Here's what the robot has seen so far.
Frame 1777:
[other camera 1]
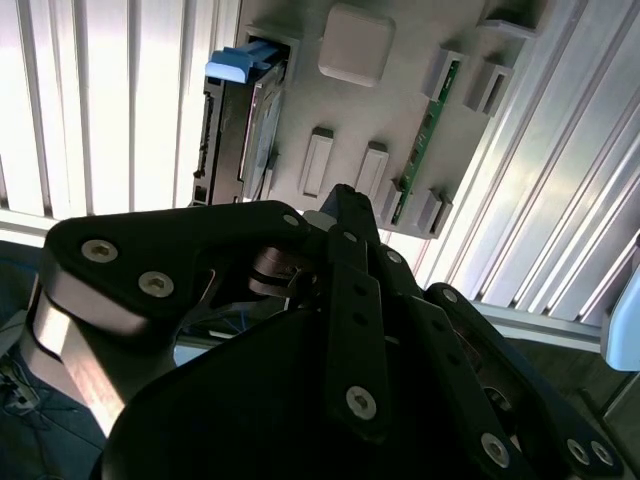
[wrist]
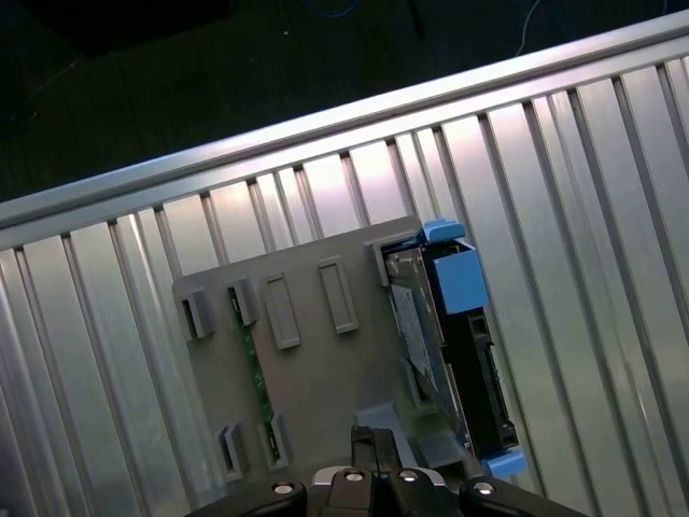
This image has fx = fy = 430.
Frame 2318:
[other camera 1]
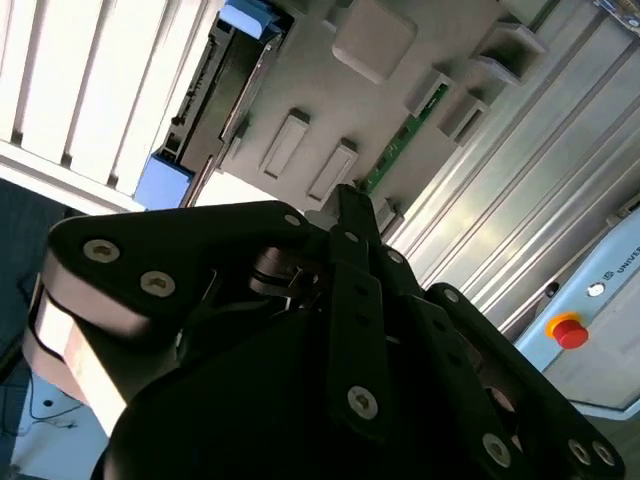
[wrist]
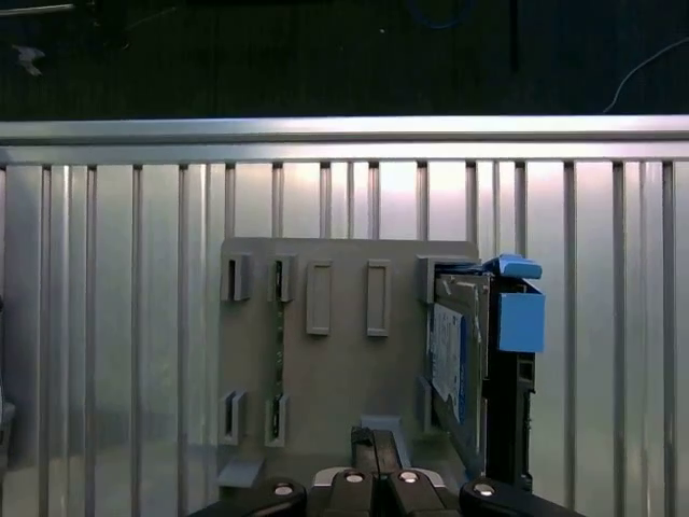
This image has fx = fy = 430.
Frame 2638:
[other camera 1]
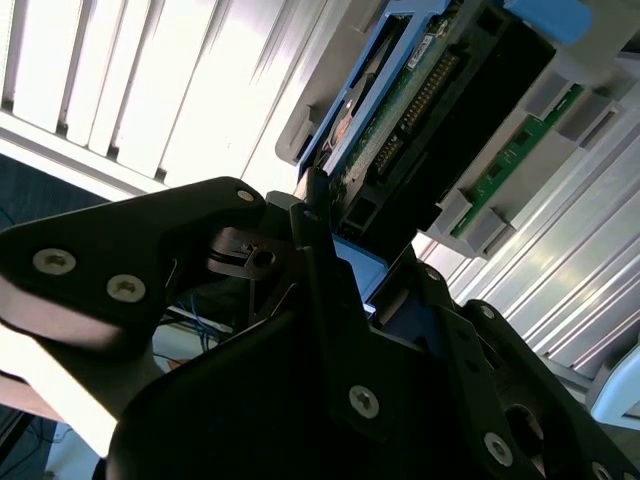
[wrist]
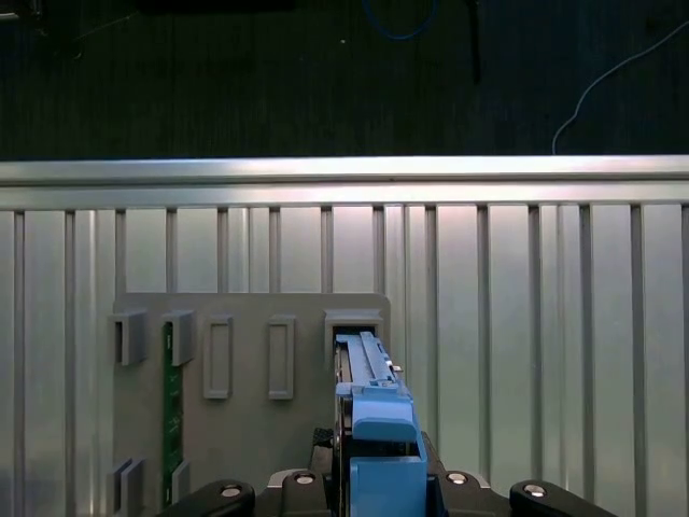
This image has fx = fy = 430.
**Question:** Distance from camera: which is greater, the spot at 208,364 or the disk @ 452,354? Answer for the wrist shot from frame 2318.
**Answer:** the spot at 208,364

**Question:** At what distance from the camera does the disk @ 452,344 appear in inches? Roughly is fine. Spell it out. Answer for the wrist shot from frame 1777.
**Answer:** eight inches

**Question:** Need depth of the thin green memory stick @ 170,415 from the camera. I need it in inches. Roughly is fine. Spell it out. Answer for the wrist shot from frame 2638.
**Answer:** twelve inches

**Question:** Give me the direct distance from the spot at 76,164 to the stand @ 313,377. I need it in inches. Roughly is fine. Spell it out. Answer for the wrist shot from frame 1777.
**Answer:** forty-five inches

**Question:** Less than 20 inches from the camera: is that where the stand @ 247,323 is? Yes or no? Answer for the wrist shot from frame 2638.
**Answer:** yes

